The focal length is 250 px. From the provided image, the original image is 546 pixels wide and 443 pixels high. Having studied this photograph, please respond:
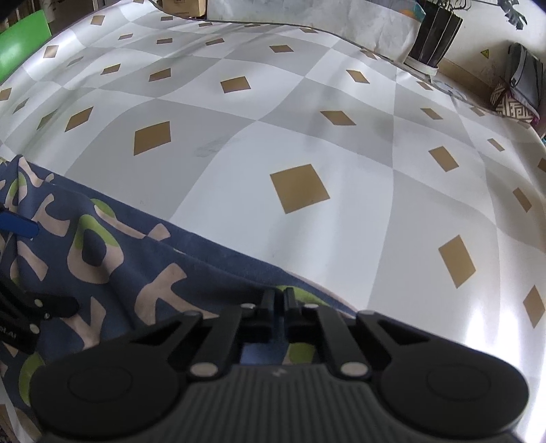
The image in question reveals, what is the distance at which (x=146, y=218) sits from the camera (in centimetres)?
19.7

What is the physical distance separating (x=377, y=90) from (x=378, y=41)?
1.048m

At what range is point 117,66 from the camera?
400 mm

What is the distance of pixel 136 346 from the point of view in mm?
62

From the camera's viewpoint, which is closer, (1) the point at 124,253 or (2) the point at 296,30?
(1) the point at 124,253

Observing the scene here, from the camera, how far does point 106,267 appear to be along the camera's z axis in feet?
0.543

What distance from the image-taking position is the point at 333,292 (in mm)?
183

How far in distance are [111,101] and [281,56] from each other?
1.089 ft

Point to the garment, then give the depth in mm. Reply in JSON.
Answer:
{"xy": [163, 272], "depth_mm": 174}

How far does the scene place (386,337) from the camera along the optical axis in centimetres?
7.0

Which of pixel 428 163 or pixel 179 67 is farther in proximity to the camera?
pixel 179 67

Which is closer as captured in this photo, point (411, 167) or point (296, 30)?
point (411, 167)

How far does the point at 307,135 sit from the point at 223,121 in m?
0.101

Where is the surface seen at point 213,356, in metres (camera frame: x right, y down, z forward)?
(-0.018, 0.033, 0.063)

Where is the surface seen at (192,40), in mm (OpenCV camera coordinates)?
(-230, -519, 498)

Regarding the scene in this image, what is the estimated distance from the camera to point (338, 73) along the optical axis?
41.9cm

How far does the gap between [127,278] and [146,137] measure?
167mm

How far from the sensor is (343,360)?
0.198ft
